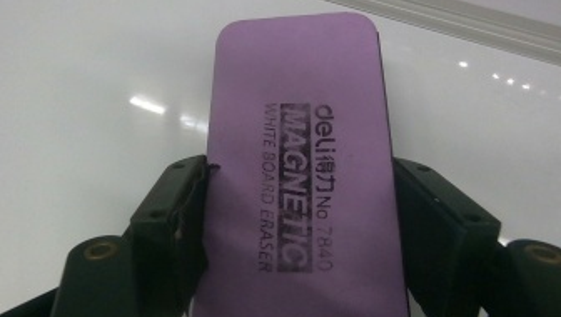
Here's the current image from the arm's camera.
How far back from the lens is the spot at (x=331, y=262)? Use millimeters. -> Around 79 mm.
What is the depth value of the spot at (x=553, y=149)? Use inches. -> Around 5.3 in.
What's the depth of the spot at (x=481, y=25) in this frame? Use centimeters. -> Around 15.5 cm.
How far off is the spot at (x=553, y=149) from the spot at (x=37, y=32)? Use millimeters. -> Around 212 mm.
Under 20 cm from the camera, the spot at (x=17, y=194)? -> Yes.
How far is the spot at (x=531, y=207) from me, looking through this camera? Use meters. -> Around 0.127 m.
